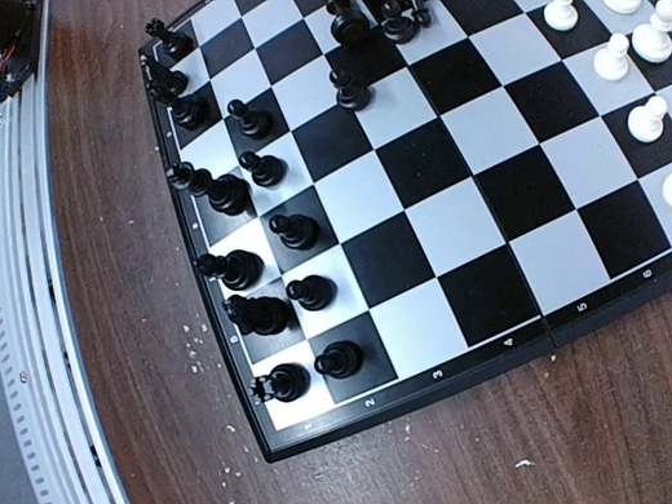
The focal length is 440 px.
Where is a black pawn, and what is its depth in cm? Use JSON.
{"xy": [313, 292], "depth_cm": 18.5}
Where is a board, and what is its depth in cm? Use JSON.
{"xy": [487, 206], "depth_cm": 17.2}
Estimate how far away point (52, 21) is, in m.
0.32
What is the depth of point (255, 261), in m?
0.20
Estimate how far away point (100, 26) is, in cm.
28.2
